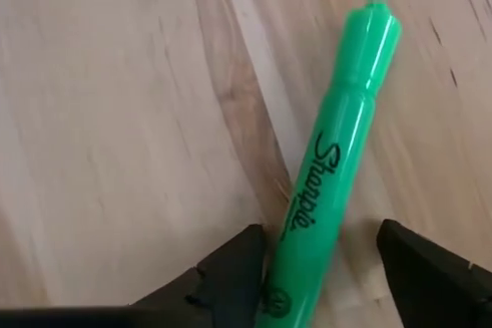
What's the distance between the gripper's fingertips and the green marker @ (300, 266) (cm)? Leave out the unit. 1.9
